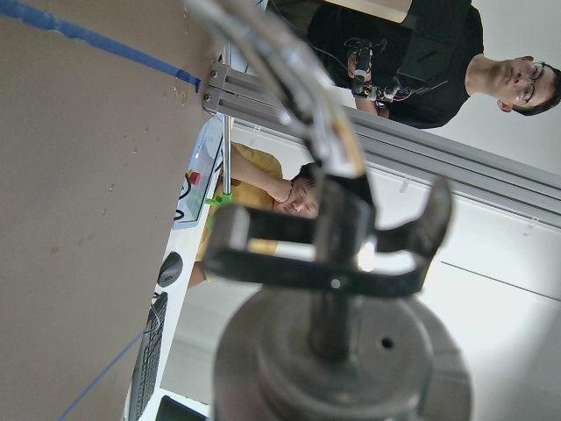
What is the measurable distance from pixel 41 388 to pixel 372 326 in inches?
14.38

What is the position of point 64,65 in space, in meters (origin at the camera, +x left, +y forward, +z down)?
(0.145, 0.271, -0.096)

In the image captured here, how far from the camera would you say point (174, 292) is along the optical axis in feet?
4.039

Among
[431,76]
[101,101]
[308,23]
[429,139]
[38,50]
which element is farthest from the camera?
[308,23]

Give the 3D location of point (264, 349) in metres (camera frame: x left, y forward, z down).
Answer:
(0.007, 0.169, 0.058)

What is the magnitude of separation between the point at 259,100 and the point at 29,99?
33.7 cm

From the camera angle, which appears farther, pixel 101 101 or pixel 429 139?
pixel 429 139

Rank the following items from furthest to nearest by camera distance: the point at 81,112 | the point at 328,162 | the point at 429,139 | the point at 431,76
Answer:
the point at 431,76, the point at 429,139, the point at 81,112, the point at 328,162

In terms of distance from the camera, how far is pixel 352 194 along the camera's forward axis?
0.498 ft

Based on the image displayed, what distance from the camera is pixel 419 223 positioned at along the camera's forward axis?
0.165 m

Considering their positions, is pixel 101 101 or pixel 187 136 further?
pixel 187 136

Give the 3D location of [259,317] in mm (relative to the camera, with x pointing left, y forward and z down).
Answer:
(10, 181, 48)

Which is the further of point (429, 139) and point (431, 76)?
point (431, 76)

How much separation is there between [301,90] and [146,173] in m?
0.348

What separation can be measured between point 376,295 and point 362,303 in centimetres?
2.8

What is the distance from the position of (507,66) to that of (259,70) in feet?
5.292

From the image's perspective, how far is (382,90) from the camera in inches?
49.35

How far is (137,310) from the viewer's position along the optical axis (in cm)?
60.3

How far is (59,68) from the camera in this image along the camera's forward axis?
266 mm

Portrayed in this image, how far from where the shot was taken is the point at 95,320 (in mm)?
463

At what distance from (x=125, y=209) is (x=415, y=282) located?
14.45 inches

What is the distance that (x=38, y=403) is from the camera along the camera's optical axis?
1.284ft

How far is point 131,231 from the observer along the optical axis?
479mm
